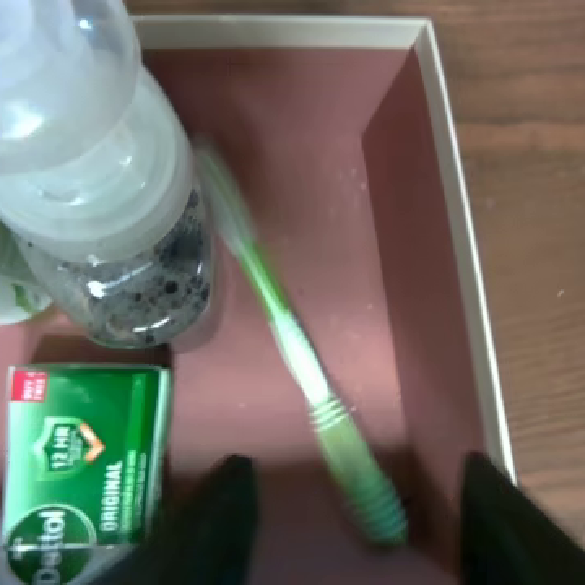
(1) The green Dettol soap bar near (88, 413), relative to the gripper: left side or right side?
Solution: left
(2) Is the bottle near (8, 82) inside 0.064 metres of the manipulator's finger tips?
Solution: no
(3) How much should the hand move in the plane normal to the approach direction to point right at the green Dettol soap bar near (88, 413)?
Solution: left by 3.5 inches; down by 1.9 inches
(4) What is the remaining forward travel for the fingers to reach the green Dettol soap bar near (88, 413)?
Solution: 3.0 inches
